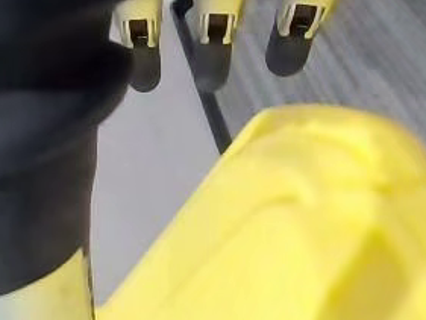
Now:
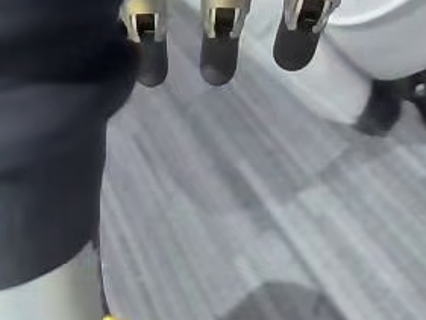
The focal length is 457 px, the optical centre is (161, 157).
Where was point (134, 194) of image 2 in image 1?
[303, 75]
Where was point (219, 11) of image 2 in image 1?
on the gripper
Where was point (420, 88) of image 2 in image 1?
out of view
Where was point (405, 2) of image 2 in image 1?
out of view
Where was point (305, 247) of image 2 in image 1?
out of view
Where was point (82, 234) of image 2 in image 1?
on the gripper
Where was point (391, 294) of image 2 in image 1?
out of view
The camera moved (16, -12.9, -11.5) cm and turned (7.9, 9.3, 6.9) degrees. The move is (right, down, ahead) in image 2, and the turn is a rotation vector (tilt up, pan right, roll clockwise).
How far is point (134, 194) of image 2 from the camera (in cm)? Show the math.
Match in image 1: (303, 75)
Lens distortion: small
Without the rotation = (303, 75) rotated by (-7.9, -9.3, -6.9) degrees = (217, 129)
Shift in x = 217 − 134 = 83 px
Pixels from centre = 217 − 161 = 56 px
Depth = (focal length × move right − pixels from centre × move ahead) ÷ shift = (457 × 16 − 56 × (-11.5)) ÷ 83 = (7312 − (-644)) ÷ 83 = 7956 ÷ 83 = 95.9 cm
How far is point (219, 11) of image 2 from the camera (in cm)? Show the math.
Match in image 1: it moves with the camera, so can't triangulate
Estimated depth ≈ 14.6 cm
